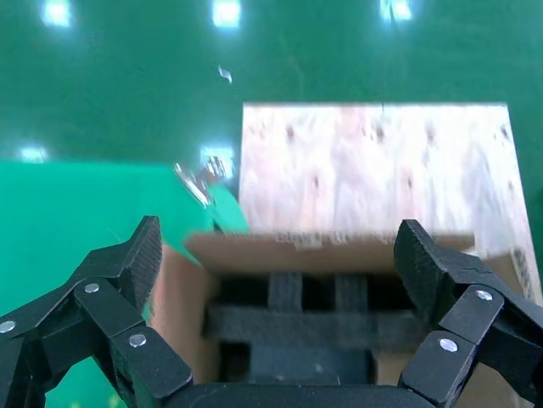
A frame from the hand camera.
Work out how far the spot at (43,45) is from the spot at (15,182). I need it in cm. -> 23.2
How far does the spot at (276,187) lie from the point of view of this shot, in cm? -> 50.2
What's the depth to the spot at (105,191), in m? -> 0.491
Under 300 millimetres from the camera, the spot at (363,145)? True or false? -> False
